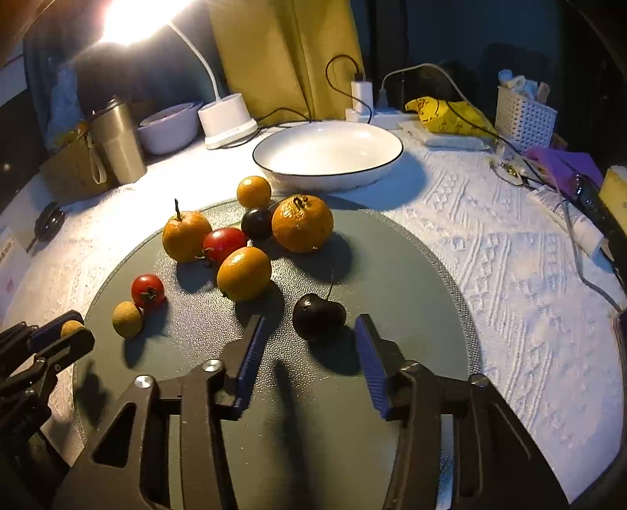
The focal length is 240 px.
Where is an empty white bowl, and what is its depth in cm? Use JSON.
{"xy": [329, 155], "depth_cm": 28.7}
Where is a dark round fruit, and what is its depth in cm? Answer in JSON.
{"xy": [257, 223], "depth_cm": 17.8}
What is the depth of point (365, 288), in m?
0.153
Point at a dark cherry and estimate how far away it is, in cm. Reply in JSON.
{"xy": [318, 316], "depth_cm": 12.0}
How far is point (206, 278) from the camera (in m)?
0.172
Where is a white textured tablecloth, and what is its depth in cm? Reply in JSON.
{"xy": [510, 255], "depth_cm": 15.5}
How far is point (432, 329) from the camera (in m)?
0.127
